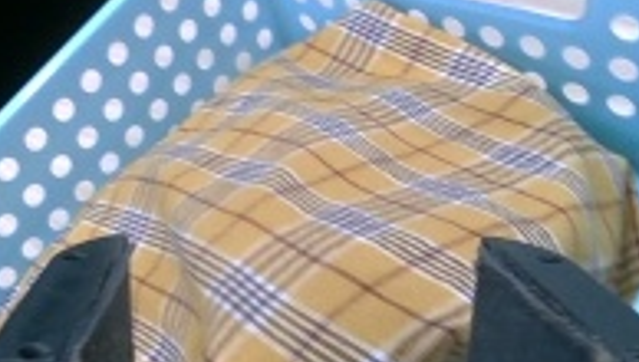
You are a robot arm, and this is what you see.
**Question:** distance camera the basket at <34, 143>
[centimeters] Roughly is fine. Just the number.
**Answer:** 25

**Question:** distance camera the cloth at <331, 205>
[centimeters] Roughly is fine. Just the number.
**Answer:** 17

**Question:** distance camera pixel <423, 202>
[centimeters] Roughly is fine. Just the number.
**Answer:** 17

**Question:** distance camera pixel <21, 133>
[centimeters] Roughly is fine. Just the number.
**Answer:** 25

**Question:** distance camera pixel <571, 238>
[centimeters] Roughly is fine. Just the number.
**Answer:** 17

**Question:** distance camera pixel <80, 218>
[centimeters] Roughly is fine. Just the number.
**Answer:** 26

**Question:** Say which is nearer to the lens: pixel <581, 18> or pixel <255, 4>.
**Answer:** pixel <581, 18>

